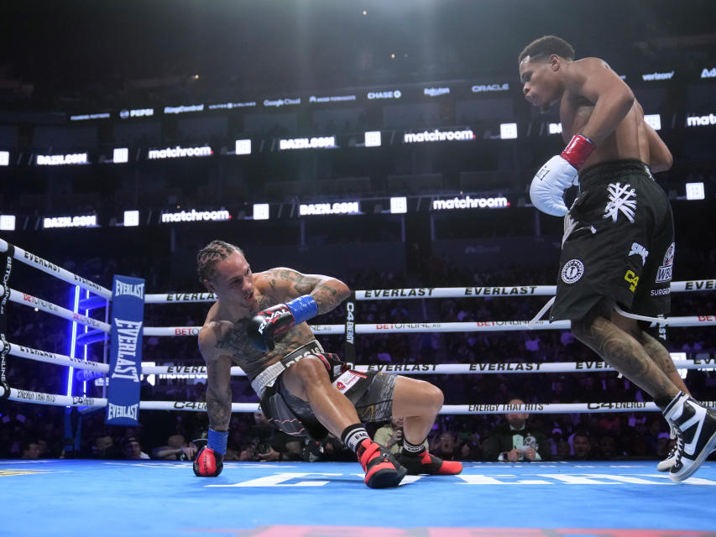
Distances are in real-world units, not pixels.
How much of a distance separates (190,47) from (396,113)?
8.21m

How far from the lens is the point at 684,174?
51.2 feet

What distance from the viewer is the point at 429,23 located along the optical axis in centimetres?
2025

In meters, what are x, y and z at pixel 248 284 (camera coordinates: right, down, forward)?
(-0.41, 0.06, 2.40)

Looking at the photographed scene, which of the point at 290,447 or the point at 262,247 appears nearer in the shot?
the point at 290,447

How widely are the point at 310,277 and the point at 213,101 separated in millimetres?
17520

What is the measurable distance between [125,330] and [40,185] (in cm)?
1732

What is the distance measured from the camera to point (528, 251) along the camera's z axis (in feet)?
55.9

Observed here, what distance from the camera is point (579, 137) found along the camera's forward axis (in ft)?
6.98

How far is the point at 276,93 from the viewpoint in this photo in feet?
63.9

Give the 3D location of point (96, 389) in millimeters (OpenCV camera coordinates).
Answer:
(-3967, 1838, 9899)

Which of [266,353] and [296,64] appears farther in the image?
[296,64]

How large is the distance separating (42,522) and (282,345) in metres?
1.28

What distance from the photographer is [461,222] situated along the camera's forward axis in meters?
18.0

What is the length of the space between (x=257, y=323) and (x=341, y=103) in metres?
16.8

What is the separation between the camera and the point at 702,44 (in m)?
18.8

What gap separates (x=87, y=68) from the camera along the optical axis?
2157cm

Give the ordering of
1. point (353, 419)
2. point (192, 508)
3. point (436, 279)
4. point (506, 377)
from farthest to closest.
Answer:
point (436, 279) → point (506, 377) → point (353, 419) → point (192, 508)

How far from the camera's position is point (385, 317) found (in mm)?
14343

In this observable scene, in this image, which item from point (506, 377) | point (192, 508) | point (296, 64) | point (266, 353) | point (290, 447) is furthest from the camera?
point (296, 64)

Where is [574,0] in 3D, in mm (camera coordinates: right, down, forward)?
(6340, -7850, 18876)

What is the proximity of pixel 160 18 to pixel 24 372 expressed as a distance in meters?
12.1

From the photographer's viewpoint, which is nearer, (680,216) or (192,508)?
(192,508)
